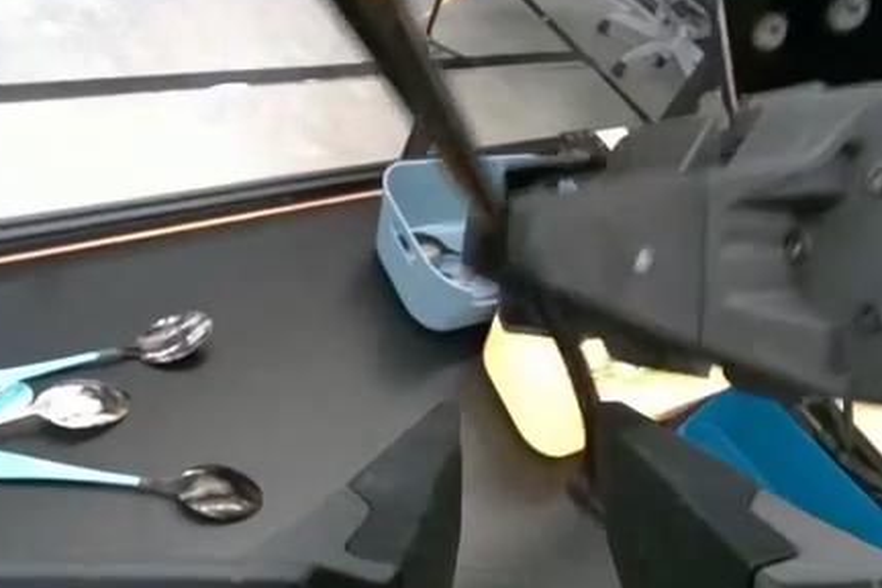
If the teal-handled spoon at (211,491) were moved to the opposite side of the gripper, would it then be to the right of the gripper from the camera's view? yes
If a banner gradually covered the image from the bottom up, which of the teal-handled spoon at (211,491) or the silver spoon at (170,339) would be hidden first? the teal-handled spoon
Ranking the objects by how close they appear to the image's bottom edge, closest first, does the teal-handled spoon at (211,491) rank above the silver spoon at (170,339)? yes
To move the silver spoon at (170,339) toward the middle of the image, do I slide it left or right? right
